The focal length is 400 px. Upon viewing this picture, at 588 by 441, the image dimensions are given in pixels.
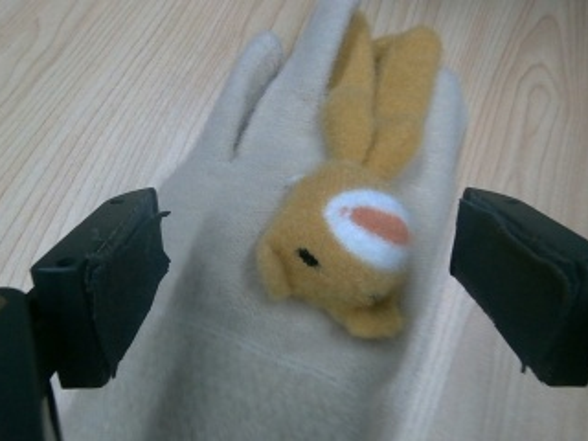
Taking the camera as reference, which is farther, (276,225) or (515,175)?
(515,175)

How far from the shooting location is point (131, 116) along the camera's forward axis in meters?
0.172

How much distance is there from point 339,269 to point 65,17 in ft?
0.640

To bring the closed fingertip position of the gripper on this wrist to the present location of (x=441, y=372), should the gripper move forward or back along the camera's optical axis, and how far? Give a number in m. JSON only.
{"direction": "forward", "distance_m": 0.030}

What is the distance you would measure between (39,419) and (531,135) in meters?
0.203

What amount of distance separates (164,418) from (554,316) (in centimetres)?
9.9

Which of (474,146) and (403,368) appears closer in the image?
(403,368)

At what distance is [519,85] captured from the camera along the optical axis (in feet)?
0.635

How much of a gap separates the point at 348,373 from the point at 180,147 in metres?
0.112

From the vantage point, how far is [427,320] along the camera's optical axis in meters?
0.145

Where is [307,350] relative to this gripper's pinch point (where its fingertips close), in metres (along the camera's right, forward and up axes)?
(0.002, 0.001, -0.040)

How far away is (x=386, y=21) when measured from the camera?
0.207 metres

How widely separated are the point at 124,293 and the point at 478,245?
0.077m

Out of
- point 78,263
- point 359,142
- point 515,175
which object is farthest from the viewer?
point 515,175

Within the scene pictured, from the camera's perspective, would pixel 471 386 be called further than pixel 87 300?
Yes

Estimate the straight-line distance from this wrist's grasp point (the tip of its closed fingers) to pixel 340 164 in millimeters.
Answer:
15

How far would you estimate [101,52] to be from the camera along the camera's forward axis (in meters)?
0.186

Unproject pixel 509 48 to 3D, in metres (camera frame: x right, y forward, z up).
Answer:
(0.109, 0.203, 0.087)

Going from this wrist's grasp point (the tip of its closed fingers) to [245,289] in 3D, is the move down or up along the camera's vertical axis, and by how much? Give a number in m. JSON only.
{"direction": "down", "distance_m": 0.024}

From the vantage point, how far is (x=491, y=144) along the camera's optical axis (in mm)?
179

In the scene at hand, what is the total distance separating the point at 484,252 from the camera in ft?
0.295

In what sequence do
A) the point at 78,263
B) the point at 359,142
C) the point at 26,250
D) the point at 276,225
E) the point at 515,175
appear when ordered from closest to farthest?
the point at 78,263
the point at 276,225
the point at 359,142
the point at 26,250
the point at 515,175

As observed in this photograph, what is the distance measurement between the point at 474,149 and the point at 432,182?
51mm

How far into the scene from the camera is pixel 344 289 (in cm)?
9.5

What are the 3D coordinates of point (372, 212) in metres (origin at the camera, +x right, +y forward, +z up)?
(0.019, 0.097, 0.002)

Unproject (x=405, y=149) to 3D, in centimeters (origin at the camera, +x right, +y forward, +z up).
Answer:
(3.6, 12.9, 2.3)

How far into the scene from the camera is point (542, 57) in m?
0.202
